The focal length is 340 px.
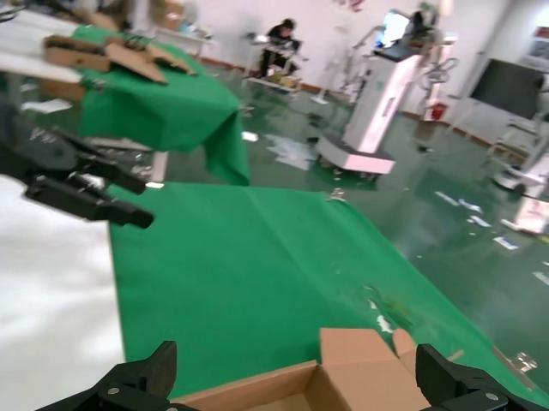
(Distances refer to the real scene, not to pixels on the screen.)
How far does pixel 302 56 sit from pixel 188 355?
18.822 ft

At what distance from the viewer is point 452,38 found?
2.584 metres

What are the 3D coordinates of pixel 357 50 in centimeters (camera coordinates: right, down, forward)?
(135.1, -263.7, 557.9)

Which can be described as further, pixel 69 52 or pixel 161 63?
pixel 161 63

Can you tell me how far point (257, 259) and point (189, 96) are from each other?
99.2 cm

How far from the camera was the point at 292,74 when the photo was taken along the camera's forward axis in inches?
213.06

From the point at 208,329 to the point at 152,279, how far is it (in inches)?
4.32

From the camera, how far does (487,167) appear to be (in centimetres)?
517.1

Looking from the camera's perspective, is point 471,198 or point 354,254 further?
point 471,198

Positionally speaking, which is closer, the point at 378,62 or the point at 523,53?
the point at 378,62

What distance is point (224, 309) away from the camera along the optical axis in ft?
1.536

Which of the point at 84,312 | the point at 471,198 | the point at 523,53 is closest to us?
the point at 84,312

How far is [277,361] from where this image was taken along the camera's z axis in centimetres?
42.5

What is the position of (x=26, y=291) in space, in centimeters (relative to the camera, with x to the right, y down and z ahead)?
(-29.7, 10.0, 39.4)

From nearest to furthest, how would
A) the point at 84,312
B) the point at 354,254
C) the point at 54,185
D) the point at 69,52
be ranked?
1. the point at 54,185
2. the point at 84,312
3. the point at 354,254
4. the point at 69,52

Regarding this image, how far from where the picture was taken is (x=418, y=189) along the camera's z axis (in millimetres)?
3611

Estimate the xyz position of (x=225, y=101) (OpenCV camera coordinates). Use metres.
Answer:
(-0.220, -0.458, 1.446)

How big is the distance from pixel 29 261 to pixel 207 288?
23.2 cm

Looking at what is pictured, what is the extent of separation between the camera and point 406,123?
6280mm

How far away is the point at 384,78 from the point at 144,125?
2.075 meters

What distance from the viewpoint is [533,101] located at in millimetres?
5301

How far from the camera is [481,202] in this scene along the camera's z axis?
12.544 ft

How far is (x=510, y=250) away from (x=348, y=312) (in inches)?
124.68
